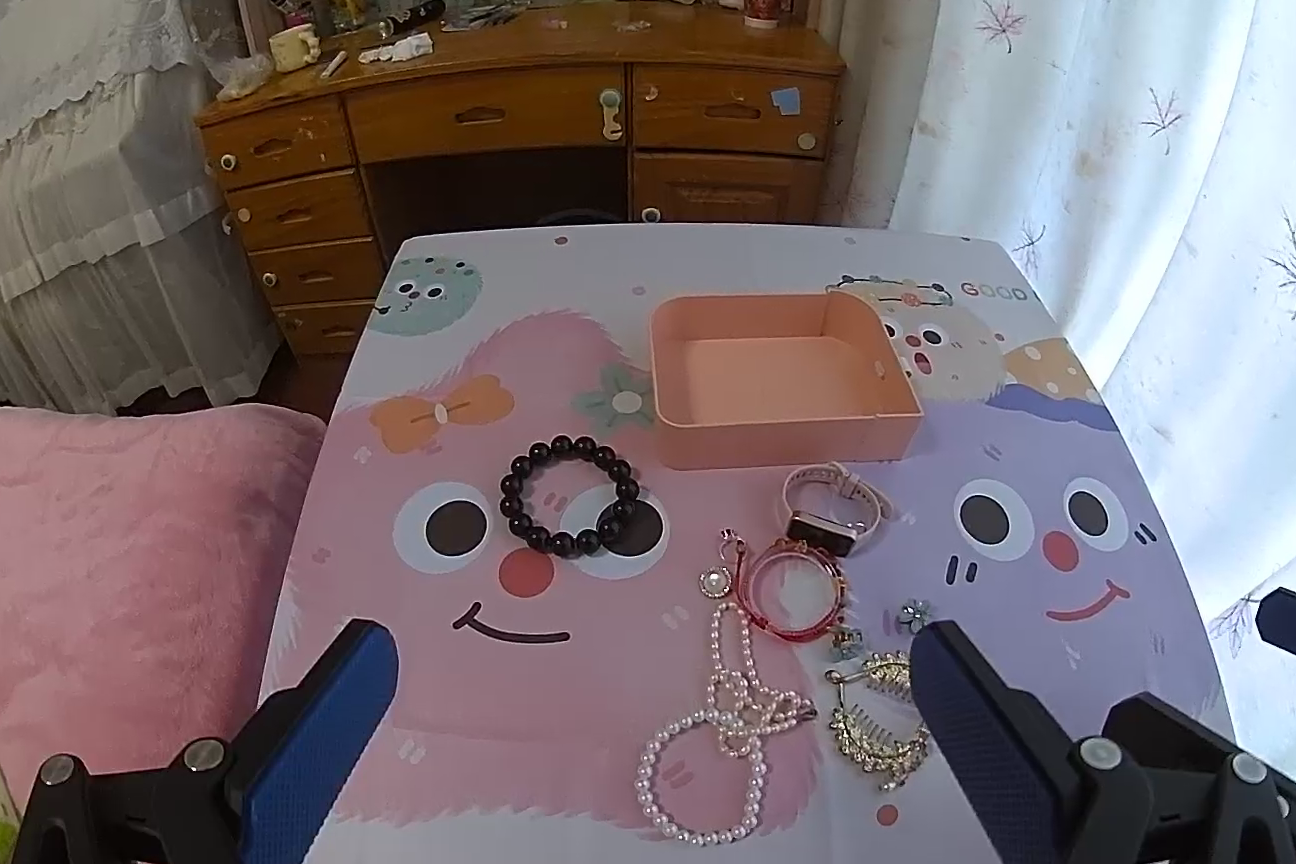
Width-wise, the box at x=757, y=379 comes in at 18.8 cm.
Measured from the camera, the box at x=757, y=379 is 47.4 cm away.
